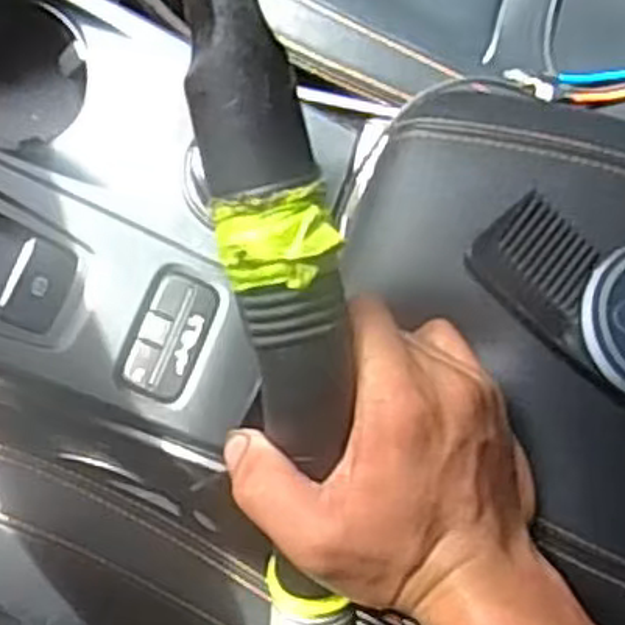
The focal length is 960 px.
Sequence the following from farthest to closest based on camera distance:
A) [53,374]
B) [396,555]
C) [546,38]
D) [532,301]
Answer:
[546,38] > [53,374] > [532,301] > [396,555]

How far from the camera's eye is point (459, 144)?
1.407 ft

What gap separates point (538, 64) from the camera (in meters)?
0.67

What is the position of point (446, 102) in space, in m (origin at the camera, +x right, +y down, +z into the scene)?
(0.060, -0.094, 0.449)

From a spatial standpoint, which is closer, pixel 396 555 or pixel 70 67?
pixel 396 555

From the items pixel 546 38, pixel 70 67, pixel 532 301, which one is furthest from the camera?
pixel 546 38

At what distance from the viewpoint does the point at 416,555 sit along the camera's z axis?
345mm

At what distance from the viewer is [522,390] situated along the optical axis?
40.8cm

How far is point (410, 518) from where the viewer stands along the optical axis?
0.34 m

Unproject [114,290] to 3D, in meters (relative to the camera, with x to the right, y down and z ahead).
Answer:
(-0.100, -0.011, 0.480)

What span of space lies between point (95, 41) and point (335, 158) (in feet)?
0.47

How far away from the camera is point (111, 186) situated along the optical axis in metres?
0.48

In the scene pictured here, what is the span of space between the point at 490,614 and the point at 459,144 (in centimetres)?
20.0

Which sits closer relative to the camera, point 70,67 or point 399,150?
point 399,150

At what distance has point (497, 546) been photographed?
35.4 cm

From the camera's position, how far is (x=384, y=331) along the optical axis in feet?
1.14

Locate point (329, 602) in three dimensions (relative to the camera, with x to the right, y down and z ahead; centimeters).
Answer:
(0.7, 12.2, 40.0)

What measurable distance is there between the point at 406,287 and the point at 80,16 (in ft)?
0.79

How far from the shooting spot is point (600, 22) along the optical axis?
0.69 metres

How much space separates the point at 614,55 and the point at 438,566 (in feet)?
1.53

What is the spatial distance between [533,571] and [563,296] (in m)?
0.12

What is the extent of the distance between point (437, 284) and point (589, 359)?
0.223 feet

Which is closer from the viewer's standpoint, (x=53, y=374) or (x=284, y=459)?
(x=284, y=459)
